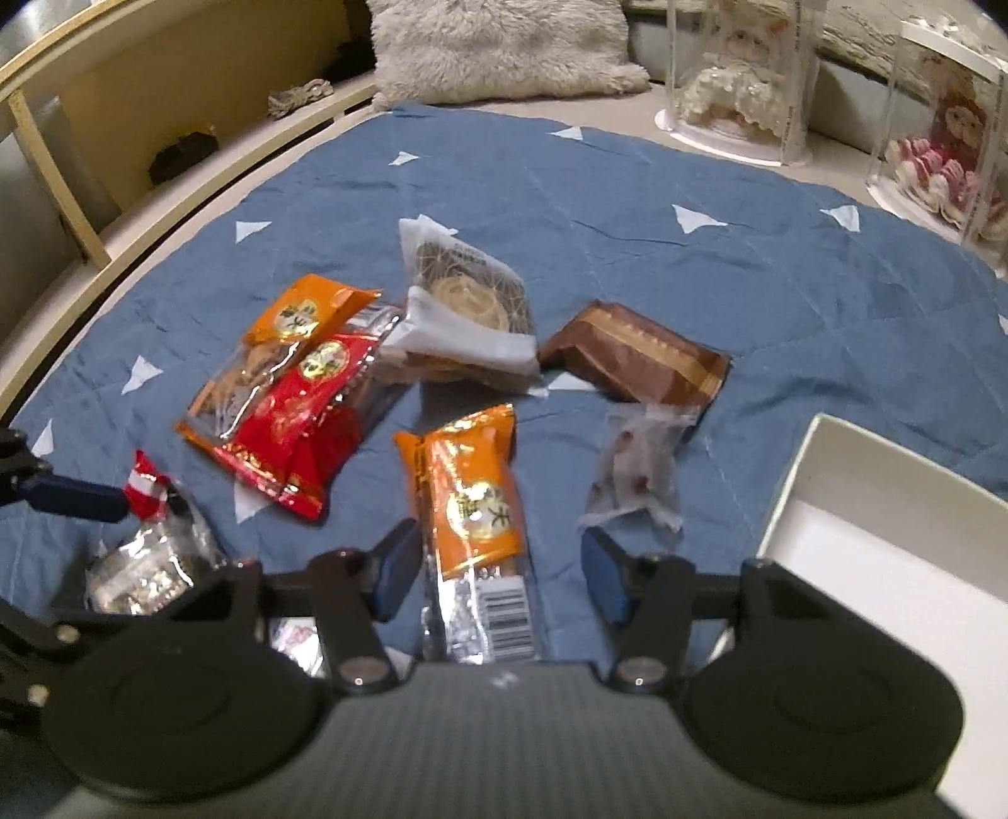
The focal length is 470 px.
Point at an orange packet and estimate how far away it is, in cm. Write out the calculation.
Position in the image: (467, 501)
Edges: (414, 508), (513, 481)
Size in the image = sqrt((513 - 414)^2 + (508 - 481)^2) = 103 px
Real size: about 4.0 cm
Distance = focal length * real size / size in the image = 470 * 4.0 / 103 = 18.3 cm
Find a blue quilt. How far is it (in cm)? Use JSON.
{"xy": [845, 311], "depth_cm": 22.1}
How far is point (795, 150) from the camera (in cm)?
38.3
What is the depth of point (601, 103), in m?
0.489
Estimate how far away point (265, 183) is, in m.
0.390
